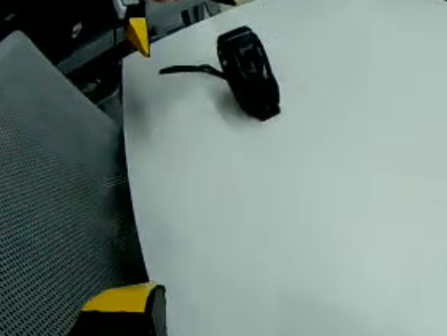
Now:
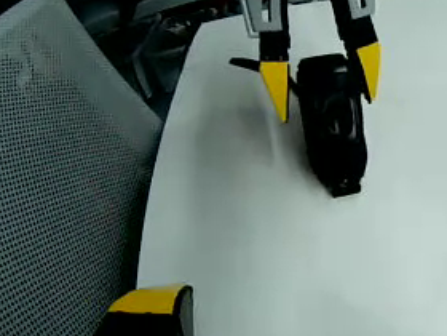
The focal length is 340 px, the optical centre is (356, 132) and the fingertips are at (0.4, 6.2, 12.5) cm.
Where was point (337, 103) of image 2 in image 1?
[249, 51]
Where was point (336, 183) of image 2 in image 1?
[259, 114]
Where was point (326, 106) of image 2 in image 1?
[242, 56]
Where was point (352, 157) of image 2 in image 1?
[269, 91]
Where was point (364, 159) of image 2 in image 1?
[278, 93]
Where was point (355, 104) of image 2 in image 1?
[261, 52]
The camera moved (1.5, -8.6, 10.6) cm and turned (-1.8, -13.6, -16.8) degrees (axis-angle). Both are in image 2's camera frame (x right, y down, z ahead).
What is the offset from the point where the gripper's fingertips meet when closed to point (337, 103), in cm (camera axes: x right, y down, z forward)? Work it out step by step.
In image 1: (249, 51)
Lens distortion: too large to triangulate
Depth ≈ 23.6 cm
Right of the camera = (x − centre x) × depth / focal length = (337 − 356) × 23.6 / 340 = -1.3 cm
Down from the camera = (y − centre y) × depth / focal length = (103 − 132) × 23.6 / 340 = -2.0 cm
Offset = (right, down, depth) − fingertips = (-1.3, -2.0, 23.6) − (0.4, 6.2, 12.5) = (-1.7, -8.2, 11.1) cm
Would the fingertips close on that exact spot? no
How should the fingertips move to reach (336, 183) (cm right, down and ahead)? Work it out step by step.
In image 1: (259, 114)
Lens distortion: small
Corrected for the turn = (259, 114) rotated by (1.8, 13.6, 16.8) degrees = (351, 89)
Parallax in y = 89 − 183 = -94 px
Pixels from centre = 89 − 132 = -43 px
Depth = (focal length × move down − pixels from centre × move ahead) / parallax = (340 × (-8.6) − (-43) × 10.6) / (-94) = (-2924 − (-455.8)) / (-94) = -2468.2 / (-94) = 26.3 cm
Right of the camera = (x − centre x) × depth / focal length = (336 − 356) × 26.3 / 340 = -1.5 cm
Down from the camera = (y − centre y) × depth / focal length = (183 − 132) × 26.3 / 340 = 3.9 cm
Offset = (right, down, depth) − fingertips = (-1.5, 3.9, 26.3) − (0.4, 6.2, 12.5) = (-1.9, -2.3, 13.8) cm
Would the fingertips close on that exact spot? no
